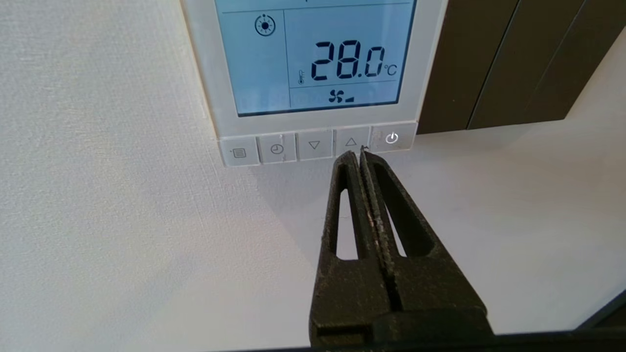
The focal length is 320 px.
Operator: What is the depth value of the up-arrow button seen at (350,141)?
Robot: approximately 14.6cm
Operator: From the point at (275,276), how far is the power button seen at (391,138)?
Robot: approximately 14.8cm
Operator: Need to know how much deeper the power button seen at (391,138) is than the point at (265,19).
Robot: approximately 4.1cm
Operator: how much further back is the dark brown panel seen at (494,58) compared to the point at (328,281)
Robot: approximately 5.8cm
